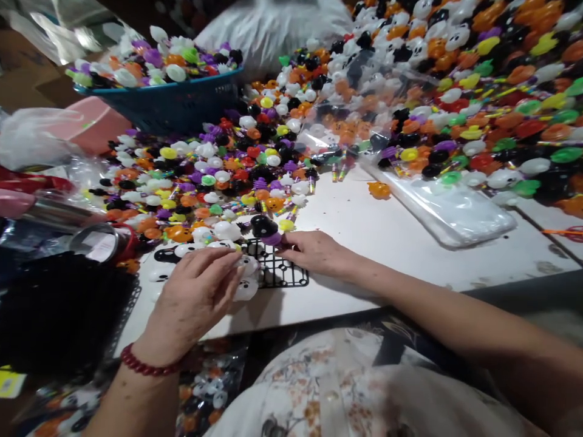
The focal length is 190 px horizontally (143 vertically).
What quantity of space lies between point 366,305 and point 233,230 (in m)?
0.27

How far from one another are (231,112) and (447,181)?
0.52 m

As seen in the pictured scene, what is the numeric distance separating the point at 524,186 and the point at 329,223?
338mm

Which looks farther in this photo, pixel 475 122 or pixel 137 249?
pixel 137 249

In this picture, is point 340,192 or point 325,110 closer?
point 340,192

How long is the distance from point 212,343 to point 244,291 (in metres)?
0.58

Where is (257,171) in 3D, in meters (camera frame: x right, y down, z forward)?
(-0.077, -0.145, 0.451)

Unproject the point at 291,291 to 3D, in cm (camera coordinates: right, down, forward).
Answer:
(0.0, 17.2, 34.1)

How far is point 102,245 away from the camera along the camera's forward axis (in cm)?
48.1

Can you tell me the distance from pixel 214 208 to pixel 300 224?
199mm

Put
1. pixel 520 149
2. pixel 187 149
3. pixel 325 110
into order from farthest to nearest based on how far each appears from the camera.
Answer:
1. pixel 325 110
2. pixel 187 149
3. pixel 520 149

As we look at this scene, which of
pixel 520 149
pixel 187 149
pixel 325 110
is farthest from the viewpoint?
pixel 325 110

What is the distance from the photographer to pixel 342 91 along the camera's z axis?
0.50 metres

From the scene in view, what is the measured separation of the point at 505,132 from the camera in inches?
13.56

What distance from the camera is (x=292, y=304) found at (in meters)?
0.33

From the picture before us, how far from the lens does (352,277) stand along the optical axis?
0.23 meters

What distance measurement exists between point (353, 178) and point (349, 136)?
13.1 centimetres

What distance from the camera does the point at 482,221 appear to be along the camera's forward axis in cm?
30.8

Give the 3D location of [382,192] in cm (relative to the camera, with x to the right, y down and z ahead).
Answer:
(17.9, -7.0, 37.4)

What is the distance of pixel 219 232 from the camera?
0.31 metres

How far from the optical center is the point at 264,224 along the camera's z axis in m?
0.26

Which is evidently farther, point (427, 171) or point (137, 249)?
point (137, 249)

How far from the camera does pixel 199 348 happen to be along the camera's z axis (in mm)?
651
